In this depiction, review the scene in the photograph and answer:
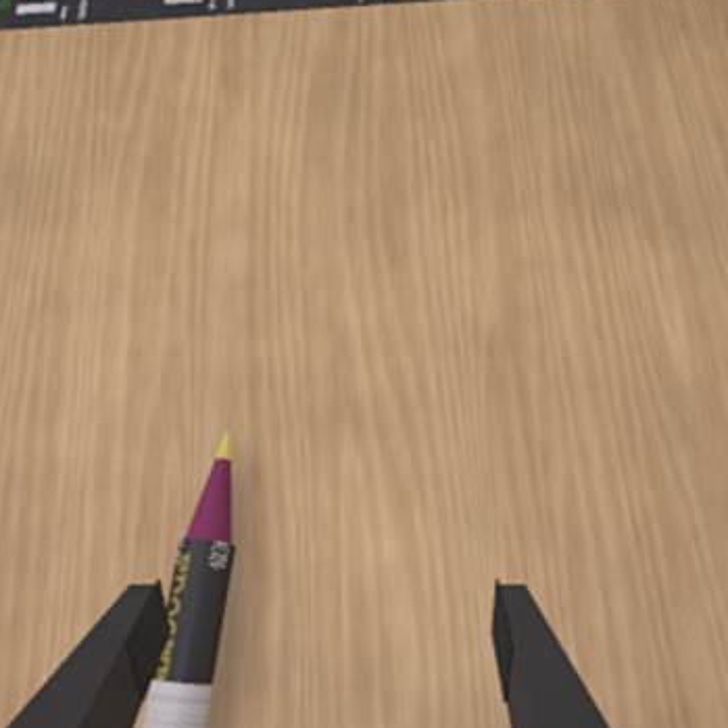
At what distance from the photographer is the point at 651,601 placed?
0.213m

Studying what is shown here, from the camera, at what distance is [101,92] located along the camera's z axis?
12.55 inches

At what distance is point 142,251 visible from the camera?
28.2 cm

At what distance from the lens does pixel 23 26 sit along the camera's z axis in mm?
1297

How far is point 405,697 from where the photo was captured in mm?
204

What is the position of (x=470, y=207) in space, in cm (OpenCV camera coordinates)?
(4.4, -6.3, 28.3)

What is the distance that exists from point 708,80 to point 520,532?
0.219 m

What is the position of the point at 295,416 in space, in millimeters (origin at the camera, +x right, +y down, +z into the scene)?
(-25, 20, 248)

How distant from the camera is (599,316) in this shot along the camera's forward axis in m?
0.259

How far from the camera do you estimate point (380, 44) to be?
0.323 metres

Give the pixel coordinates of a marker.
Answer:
(176,720)

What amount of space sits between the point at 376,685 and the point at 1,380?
179 millimetres

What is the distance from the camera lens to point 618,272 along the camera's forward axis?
267 millimetres
